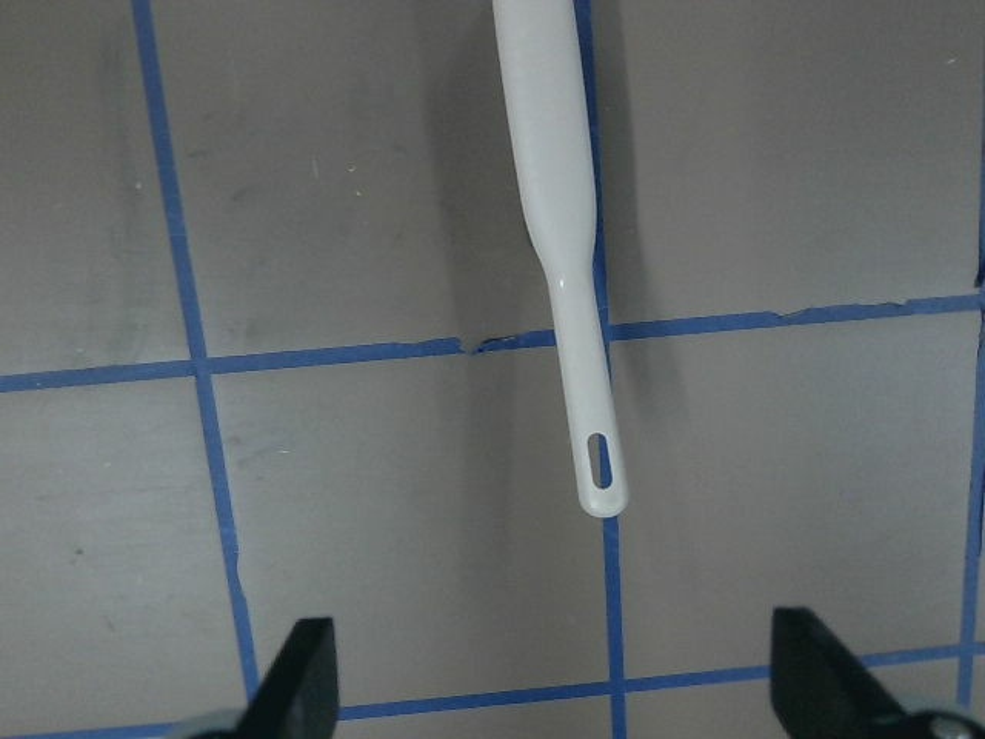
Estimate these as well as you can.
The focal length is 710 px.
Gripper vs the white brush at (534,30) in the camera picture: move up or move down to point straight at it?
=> up
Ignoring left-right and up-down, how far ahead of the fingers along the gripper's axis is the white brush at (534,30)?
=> about 20.3 centimeters
